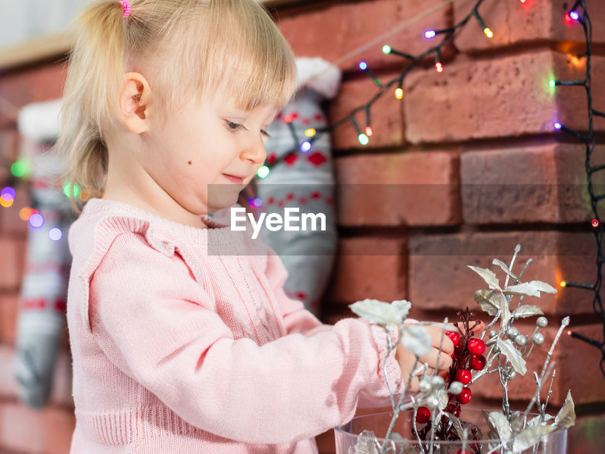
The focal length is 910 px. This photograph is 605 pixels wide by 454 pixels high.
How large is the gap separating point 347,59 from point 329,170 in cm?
14

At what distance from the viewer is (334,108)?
1.18 m

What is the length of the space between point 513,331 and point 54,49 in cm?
117

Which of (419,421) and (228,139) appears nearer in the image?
(419,421)

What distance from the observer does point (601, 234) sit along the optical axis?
0.96 m

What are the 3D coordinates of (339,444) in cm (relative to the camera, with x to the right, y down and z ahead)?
(3, 17, 72)

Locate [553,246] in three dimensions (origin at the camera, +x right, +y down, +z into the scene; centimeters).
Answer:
(26, 2, 94)

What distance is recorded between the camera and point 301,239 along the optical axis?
113 cm

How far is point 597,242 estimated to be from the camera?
0.98m

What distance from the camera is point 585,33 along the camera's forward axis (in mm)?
958

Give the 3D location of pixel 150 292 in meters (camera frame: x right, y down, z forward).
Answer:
(-0.13, 0.06, 0.80)

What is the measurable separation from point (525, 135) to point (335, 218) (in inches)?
11.9

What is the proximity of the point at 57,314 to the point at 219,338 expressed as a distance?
3.06ft

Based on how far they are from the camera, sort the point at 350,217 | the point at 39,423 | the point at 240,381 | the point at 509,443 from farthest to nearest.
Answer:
the point at 39,423, the point at 350,217, the point at 240,381, the point at 509,443

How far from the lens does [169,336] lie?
776 millimetres

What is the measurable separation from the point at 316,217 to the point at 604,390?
15.7 inches

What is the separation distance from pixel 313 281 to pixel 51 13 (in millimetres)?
1249

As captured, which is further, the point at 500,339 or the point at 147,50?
the point at 147,50

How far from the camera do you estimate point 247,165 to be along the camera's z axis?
0.90 meters

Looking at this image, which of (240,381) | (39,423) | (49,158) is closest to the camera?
(240,381)

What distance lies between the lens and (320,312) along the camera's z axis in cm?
120

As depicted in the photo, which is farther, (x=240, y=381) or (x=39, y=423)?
(x=39, y=423)

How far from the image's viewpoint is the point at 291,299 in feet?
3.43
